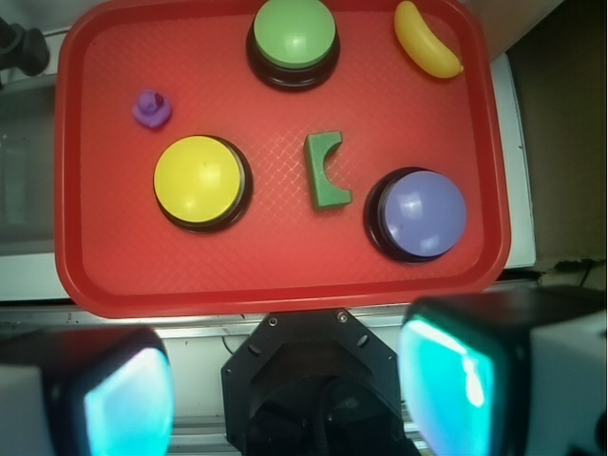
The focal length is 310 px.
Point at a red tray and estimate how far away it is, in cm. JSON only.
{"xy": [286, 295], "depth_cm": 26.9}
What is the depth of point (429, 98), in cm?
29.3
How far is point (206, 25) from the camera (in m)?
0.289
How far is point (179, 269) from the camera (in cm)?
27.8
